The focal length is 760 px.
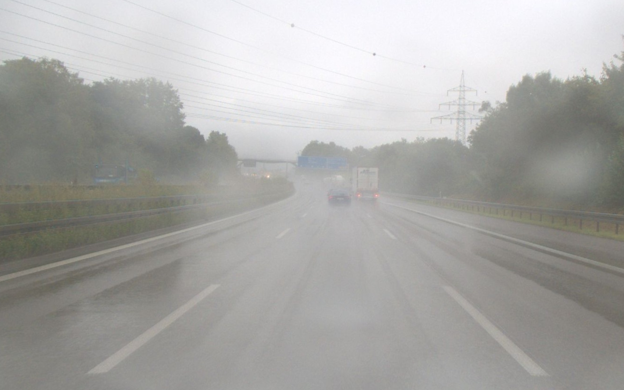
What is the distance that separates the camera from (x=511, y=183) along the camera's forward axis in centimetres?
6386

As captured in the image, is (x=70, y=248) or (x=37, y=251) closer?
(x=37, y=251)

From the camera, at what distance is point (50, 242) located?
57.9 ft

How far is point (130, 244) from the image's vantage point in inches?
825

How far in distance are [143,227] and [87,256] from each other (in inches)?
332

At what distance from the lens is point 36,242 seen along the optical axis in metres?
16.9

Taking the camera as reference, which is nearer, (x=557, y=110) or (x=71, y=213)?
(x=71, y=213)

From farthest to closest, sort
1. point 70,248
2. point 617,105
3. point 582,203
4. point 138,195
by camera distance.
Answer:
1. point 617,105
2. point 582,203
3. point 138,195
4. point 70,248

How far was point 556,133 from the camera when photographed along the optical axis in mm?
56992

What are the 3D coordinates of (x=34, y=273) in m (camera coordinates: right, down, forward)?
(-4.97, 1.34, 14.02)

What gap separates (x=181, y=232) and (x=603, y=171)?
27183 mm

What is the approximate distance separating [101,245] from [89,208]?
1288 mm

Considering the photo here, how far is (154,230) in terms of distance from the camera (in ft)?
88.8

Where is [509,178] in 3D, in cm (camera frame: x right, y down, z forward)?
(1708, -137, 6452)

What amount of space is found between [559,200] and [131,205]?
101 feet

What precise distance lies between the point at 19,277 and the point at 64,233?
5.56 metres

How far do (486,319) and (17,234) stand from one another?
11.0m

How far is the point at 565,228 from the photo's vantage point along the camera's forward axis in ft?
97.5

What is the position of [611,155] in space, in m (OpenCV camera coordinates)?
(15.75, -2.01, 38.96)

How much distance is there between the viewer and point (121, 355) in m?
7.14

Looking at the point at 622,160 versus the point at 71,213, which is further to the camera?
the point at 622,160

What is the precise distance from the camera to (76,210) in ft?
66.5

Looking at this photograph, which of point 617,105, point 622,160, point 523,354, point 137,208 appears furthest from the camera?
point 617,105
